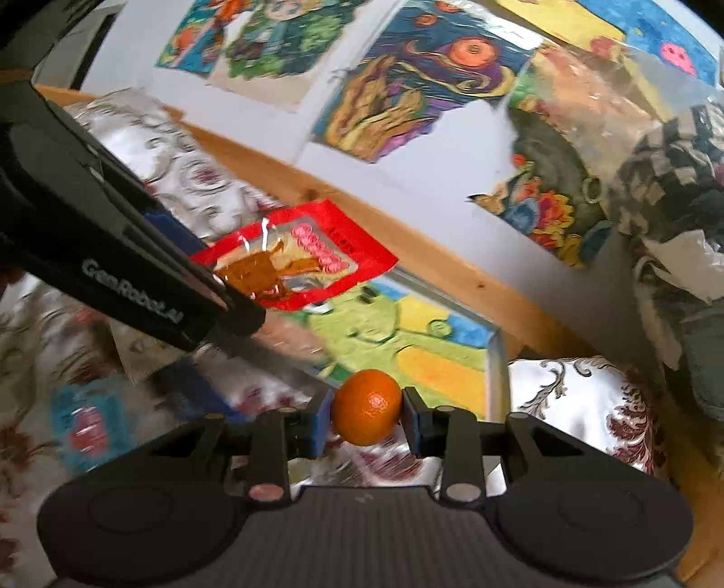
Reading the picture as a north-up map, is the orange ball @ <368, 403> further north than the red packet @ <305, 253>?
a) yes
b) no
b)
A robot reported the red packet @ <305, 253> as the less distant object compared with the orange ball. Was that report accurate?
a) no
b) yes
a)
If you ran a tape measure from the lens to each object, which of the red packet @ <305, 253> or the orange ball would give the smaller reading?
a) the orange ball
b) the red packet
a)
